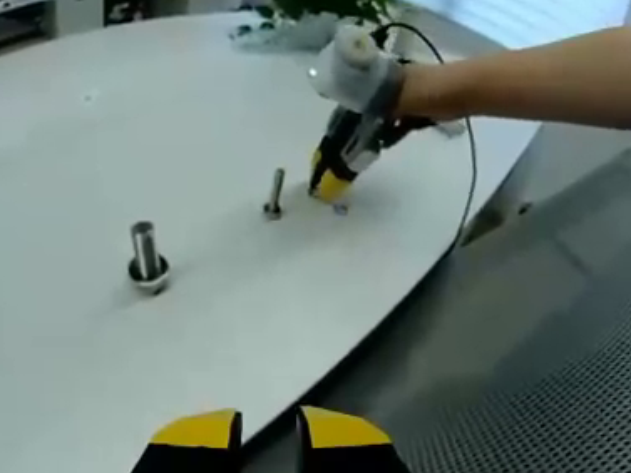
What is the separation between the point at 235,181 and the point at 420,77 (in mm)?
248

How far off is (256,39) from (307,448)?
3.064 feet

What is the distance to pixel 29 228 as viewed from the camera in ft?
0.963

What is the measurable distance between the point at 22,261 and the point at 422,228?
471 mm

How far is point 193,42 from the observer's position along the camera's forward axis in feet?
2.718

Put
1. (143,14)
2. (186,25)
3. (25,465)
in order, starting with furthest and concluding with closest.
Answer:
(143,14)
(186,25)
(25,465)

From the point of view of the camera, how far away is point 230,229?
1.195 ft

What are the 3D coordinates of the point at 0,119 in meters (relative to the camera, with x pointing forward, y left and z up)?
(0.421, 0.550, 0.225)

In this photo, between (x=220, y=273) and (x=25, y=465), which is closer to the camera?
(x=25, y=465)

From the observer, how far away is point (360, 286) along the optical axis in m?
0.354

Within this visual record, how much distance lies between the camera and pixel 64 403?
0.643 ft

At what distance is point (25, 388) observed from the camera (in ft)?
0.622

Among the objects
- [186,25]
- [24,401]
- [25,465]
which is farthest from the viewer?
[186,25]

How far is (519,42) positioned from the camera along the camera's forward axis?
1.761 meters

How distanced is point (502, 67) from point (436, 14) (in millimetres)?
2319

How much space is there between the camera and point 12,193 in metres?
0.319

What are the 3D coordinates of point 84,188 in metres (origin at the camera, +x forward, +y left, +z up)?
(0.355, 0.272, 0.062)

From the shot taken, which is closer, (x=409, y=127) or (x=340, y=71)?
(x=340, y=71)

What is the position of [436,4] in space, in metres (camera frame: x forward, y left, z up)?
(1.967, -0.891, 1.593)

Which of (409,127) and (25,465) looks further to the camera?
(409,127)

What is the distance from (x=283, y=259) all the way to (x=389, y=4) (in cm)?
97.4

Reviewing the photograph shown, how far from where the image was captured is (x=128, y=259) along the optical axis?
0.304 metres

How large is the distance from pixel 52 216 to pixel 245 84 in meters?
0.472
